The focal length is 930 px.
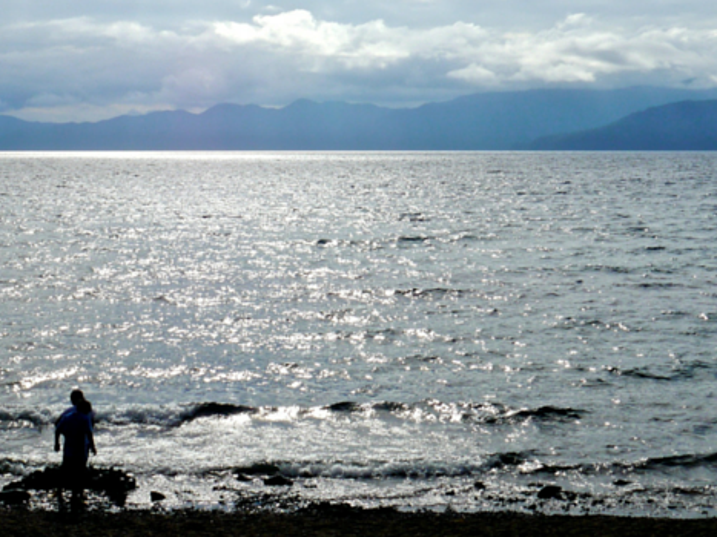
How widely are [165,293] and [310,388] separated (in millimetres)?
19953

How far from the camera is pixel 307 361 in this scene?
102 ft

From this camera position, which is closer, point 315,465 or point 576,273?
point 315,465

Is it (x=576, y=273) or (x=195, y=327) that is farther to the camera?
(x=576, y=273)

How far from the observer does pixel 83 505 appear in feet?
57.5

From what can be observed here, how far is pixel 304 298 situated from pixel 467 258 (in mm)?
17773

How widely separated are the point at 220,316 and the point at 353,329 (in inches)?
249

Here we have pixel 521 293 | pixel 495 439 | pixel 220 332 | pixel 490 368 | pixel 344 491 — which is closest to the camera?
pixel 344 491

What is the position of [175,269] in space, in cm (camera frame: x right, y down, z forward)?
(-1091, 5, 5516)

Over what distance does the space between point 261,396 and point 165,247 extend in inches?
1696

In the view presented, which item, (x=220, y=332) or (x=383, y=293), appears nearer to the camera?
(x=220, y=332)

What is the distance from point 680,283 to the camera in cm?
4809

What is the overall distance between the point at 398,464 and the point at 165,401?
806 centimetres

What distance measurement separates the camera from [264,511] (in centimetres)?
1761

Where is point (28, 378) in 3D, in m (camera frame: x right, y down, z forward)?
(-10.01, 3.33, 27.96)

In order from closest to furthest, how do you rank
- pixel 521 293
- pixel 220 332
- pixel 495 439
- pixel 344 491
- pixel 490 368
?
pixel 344 491
pixel 495 439
pixel 490 368
pixel 220 332
pixel 521 293

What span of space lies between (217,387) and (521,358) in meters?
10.3

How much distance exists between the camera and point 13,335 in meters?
34.5

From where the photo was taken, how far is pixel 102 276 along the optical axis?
51.0 meters

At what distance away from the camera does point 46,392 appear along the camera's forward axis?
26452mm

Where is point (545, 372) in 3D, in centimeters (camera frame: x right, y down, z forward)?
(580, 321, 2918)

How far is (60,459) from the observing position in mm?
20695

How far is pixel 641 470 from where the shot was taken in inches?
804
